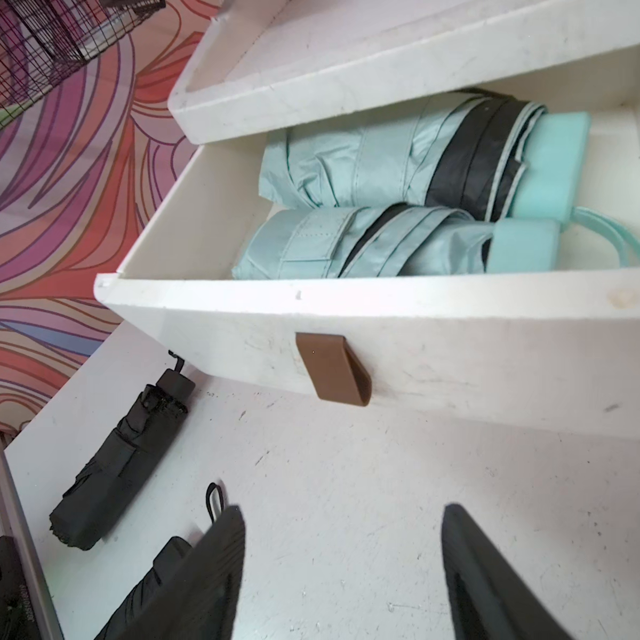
Are the gripper and the drawer at (436, 343) aligned to within 3 centimetres? Answer: no
How far forward until the jaws are level with the drawer at (436, 343) (centimetres)? Answer: about 3.9 centimetres
